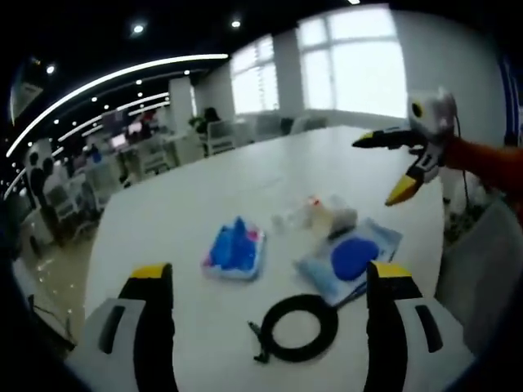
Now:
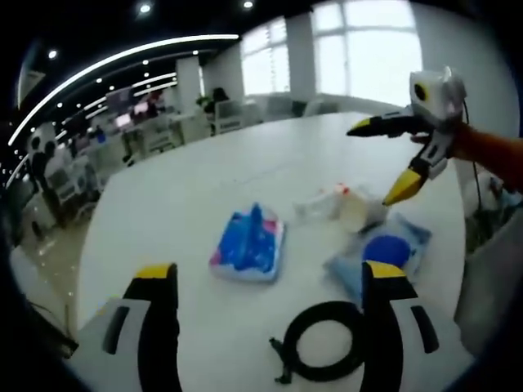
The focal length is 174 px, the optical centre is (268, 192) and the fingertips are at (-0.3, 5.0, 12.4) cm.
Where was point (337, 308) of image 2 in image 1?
[307, 300]
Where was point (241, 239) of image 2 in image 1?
[227, 246]
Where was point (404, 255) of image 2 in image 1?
[372, 255]
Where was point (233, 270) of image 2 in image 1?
[221, 270]
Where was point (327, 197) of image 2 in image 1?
[299, 209]
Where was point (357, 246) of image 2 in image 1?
[326, 249]
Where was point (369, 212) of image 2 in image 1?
[336, 220]
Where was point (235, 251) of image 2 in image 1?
[223, 256]
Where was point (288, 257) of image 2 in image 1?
[266, 259]
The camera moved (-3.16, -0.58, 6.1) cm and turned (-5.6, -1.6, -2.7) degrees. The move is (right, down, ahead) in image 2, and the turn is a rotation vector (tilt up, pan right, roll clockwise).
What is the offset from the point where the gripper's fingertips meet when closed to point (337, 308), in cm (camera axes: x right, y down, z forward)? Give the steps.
Same point in image 1: (307, 300)
Lens distortion: too large to triangulate
Estimated depth ≈ 17.0 cm
Right of the camera ≈ 8.7 cm
Down from the camera ≈ 14.6 cm
Offset = (right, down, depth) − fingertips = (8.7, 14.6, 17.0) − (-0.3, 5.0, 12.4) = (9.0, 9.6, 4.6) cm
Would the fingertips close on that exact spot? no
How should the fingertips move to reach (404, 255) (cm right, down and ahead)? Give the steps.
Same point in image 1: (372, 255)
Lens distortion: too large to triangulate
Estimated depth ≈ 21.1 cm
Right of the camera ≈ 22.7 cm
Down from the camera ≈ 10.6 cm
Offset = (right, down, depth) − fingertips = (22.7, 10.6, 21.1) − (-0.3, 5.0, 12.4) = (23.0, 5.6, 8.7) cm
Would the fingertips close on that exact spot? no
